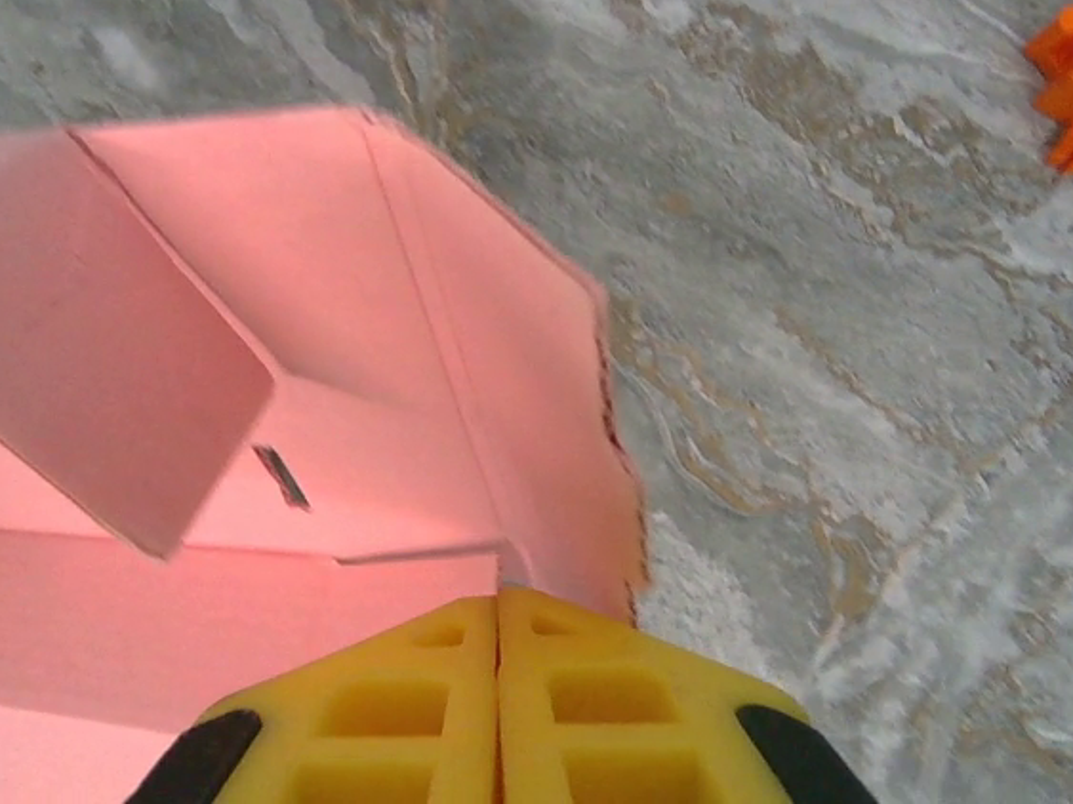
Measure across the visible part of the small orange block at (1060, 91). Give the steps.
Real span ≈ 4.6 cm
Endpoints: (1060, 10), (1060, 174)
Span in pixels = 174 − 10 = 164 px
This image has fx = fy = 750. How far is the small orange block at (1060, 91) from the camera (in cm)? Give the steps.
Depth = focal length × real span / span in pixels = 750 × 4.6 / 164 = 21.0 cm
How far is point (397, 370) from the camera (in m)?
0.108
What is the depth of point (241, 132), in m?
0.084
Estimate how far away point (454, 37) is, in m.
0.249
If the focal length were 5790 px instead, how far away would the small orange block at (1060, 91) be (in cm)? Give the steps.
Depth = focal length × real span / span in pixels = 5790 × 4.6 / 164 = 162.4 cm
